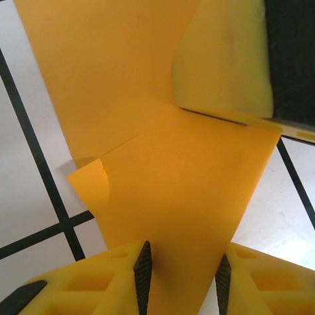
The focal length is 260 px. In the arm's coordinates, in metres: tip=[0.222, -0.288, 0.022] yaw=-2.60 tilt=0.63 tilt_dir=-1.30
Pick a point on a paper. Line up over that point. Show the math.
Paper: pixel (168, 184)
Spot straight below the gripper: (180, 250)
Offset right in the picture ≈ -0.005 m
Offset up in the picture ≈ 0.025 m
Picture right, in the arm's axes = (cos(yaw), sin(yaw)) = (cos(-2.60), sin(-2.60)) = (-0.857, -0.516)
Picture up, in the arm's axes = (-sin(yaw), cos(yaw)) = (0.516, -0.857)
Move = offset right · picture right + offset up · picture up = -0.005 · (-0.857, -0.516) + 0.025 · (0.516, -0.857) = (0.017, -0.019) m
Target = tip + move = (0.222, -0.288) + (0.017, -0.019) = (0.239, -0.307) m
Distance to move = √(0.017² + (-0.019)²) = 0.025 m
Lined up before moving (within 0.02 m)? 0.025 ≥ 0.02, so no
